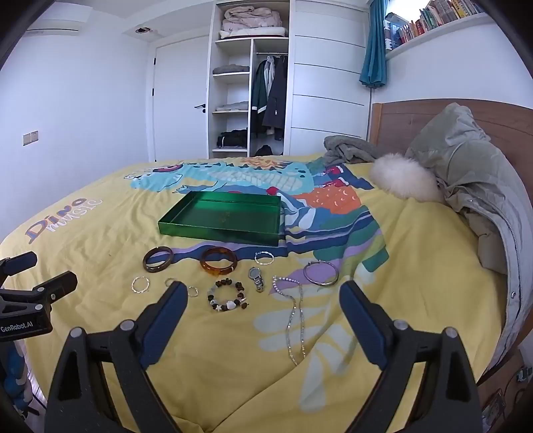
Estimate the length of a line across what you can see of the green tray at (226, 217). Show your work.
Physical size ≈ 31.3 cm
Opposite edges: (168, 211), (279, 221)
Size in the image = √((279 − 168)² + (221 − 211)²) = 111 px
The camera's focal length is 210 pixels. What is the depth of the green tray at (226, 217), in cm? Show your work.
Distance = focal length × physical size / size in the image = 210 × 31.3 / 111 = 59.2 cm
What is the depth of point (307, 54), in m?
1.252
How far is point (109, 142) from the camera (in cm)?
165.5
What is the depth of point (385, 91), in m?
1.097
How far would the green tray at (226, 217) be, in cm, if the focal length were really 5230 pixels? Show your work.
Distance = focal length × physical size / size in the image = 5230 × 31.3 / 111 = 1474.8 cm
